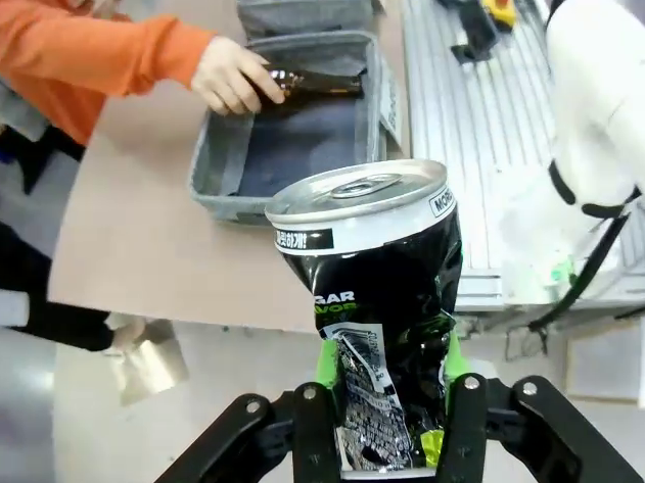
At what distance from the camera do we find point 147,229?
510 millimetres

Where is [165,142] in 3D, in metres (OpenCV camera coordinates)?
(-0.257, -0.163, 0.556)

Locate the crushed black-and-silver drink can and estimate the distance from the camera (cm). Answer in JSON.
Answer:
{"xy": [378, 304], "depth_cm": 10.8}

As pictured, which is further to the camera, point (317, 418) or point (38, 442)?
point (38, 442)

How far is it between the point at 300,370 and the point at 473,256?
0.885 m

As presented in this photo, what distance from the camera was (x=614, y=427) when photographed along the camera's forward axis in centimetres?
89.8

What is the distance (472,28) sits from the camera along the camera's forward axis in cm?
61.6

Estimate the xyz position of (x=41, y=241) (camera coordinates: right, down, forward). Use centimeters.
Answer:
(-141.8, -0.6, 149.2)

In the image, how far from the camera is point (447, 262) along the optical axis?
4.25 inches

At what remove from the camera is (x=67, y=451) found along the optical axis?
1.266 m

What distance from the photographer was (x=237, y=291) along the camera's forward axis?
457 mm

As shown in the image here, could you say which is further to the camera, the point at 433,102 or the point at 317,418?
the point at 433,102

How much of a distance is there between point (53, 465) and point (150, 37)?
1978 millimetres

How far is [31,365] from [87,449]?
1.878 ft

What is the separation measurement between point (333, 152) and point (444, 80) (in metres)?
0.372

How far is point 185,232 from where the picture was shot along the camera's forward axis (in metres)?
0.497

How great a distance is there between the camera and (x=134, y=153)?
1.842ft
